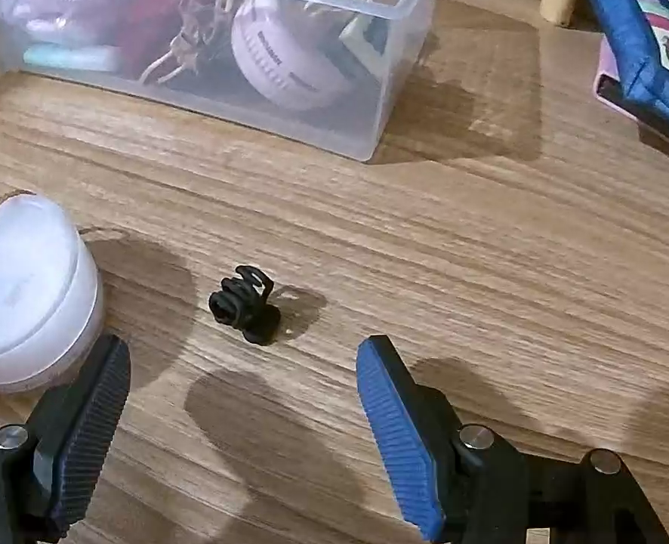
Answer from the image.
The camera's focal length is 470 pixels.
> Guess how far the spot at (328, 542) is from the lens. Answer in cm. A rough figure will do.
11 centimeters
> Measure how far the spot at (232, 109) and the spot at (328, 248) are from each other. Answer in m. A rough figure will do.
0.08 meters
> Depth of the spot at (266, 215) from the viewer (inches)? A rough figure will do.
7 inches
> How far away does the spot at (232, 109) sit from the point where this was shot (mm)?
199 millimeters
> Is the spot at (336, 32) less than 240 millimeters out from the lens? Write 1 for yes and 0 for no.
1
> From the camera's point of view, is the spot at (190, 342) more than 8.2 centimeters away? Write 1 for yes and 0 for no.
1
